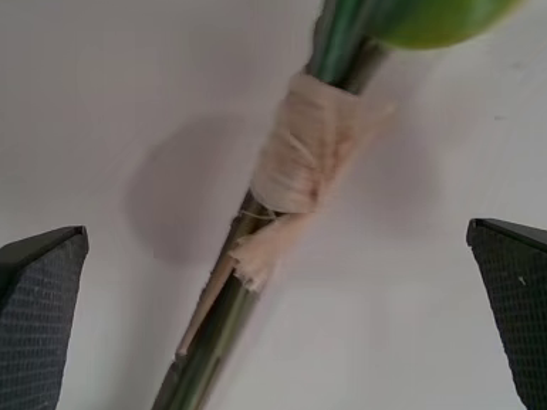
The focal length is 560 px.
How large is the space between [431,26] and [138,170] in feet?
0.203

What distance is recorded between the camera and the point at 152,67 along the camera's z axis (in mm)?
106

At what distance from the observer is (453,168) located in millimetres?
106

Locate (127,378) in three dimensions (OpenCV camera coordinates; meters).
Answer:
(-0.034, 0.040, 0.128)

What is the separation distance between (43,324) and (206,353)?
32mm

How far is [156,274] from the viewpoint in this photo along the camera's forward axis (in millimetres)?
120

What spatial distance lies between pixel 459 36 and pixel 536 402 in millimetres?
57

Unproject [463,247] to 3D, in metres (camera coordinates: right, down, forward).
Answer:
(0.037, 0.008, 0.111)

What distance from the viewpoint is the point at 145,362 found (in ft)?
0.415

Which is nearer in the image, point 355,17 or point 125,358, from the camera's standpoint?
point 355,17

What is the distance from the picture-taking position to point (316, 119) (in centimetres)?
8.5

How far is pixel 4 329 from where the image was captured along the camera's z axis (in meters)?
0.066

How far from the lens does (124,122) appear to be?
11.0cm

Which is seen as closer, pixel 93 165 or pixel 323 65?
pixel 323 65

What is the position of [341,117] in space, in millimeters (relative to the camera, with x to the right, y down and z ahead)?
(10, -13, 85)

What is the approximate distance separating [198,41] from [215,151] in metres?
0.022

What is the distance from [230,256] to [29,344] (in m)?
0.036

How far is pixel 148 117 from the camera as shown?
0.110 metres

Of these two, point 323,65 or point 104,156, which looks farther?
point 104,156

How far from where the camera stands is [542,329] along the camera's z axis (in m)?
0.083

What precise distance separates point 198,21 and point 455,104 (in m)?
0.050
